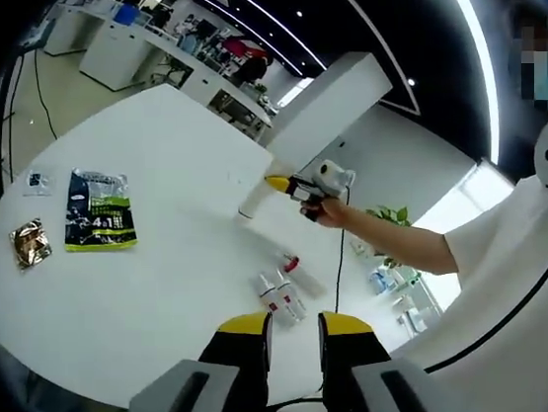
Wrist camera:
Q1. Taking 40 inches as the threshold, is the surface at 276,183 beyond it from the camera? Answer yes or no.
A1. No

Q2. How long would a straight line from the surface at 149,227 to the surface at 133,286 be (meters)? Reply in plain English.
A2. Straight-line distance, the surface at 149,227 to the surface at 133,286: 0.109 meters.

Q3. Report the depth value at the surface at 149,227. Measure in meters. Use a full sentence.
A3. The surface at 149,227 sits 0.295 meters from the camera.

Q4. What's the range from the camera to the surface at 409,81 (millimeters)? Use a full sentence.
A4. The camera sees the surface at 409,81 at a depth of 2043 millimeters.

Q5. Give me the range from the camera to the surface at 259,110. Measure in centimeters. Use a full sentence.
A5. From the viewpoint of this photo, the surface at 259,110 is 275.4 centimeters away.

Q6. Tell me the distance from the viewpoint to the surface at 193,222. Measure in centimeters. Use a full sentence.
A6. The distance from the camera to the surface at 193,222 is 38.1 centimeters.

